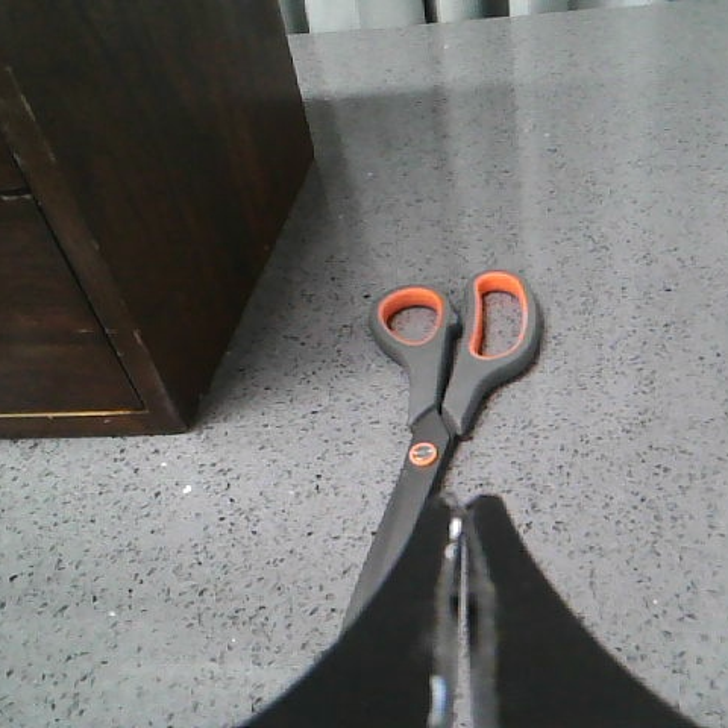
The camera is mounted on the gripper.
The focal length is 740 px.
Turning the camera which way, right or left, would fail to move the brown drawer at pixel (x=44, y=360) toward the centre of the frame?
Right.

If someone accidentally deleted half the image and the brown drawer at pixel (x=44, y=360) vanished, which half went, right or left?
Left.

